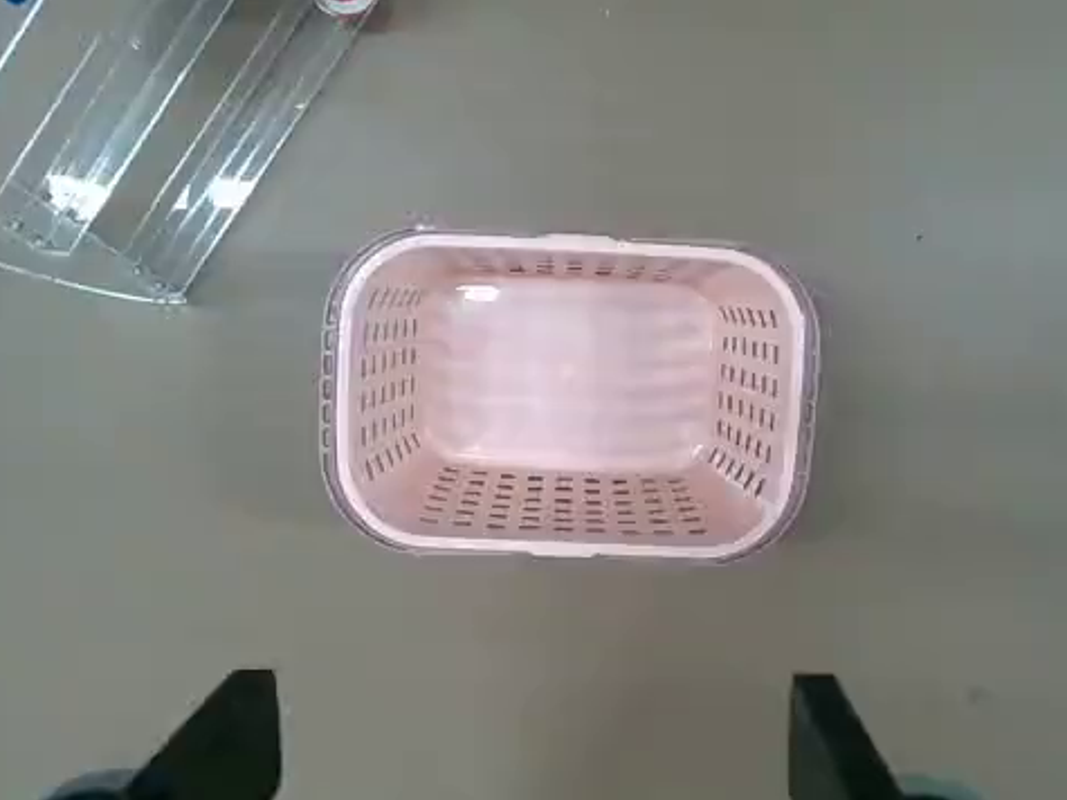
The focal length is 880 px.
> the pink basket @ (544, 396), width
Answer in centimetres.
It's about 19.7 centimetres across.
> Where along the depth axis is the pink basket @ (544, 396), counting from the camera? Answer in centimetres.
Close to 70.1 centimetres.
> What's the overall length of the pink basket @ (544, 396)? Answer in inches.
It comes to about 11.8 inches.
